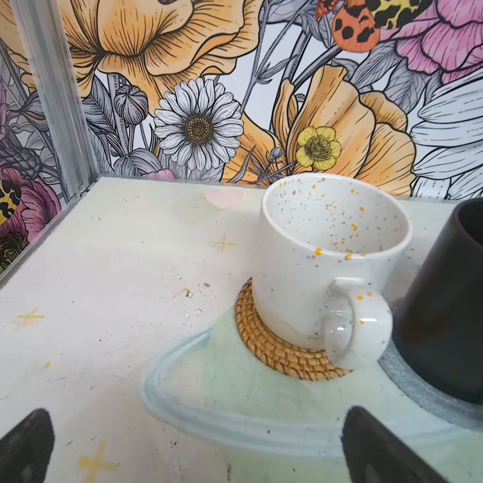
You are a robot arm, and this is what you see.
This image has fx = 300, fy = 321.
Am I, at my fingertips, closer than 60 millimetres to the woven tan rattan coaster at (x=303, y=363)? Answer yes or no.
No.
Project the fingertip-to-white speckled mug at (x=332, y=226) vector onto the approach axis: how long is it?
~158 millimetres.
How far must the end effector travel sideways and vertically to aim directly at the white speckled mug?
108 millimetres right, 2 millimetres up.
